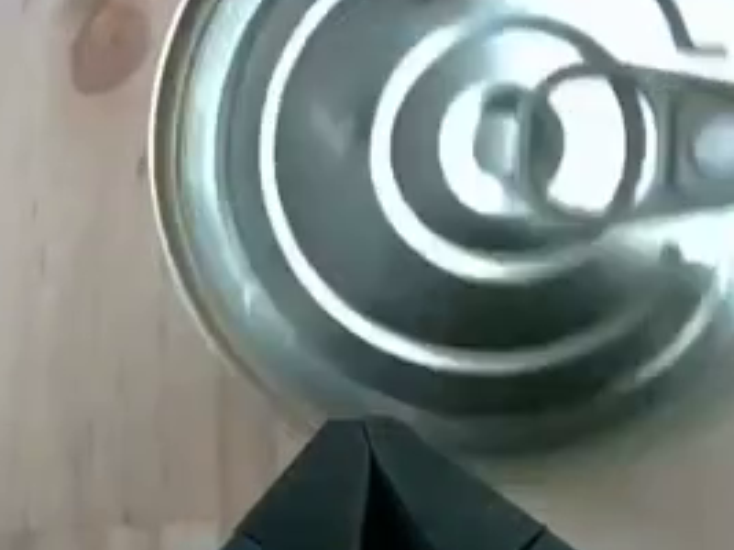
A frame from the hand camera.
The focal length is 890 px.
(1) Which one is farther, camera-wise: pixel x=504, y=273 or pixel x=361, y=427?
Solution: pixel x=504, y=273
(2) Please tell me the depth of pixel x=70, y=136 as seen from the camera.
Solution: 18.1 centimeters
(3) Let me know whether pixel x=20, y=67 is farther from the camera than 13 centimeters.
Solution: yep
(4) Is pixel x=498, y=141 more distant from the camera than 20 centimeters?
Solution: nope
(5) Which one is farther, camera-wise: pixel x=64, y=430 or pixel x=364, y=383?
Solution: pixel x=64, y=430
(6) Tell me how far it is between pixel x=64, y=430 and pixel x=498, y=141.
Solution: 8.7 centimeters
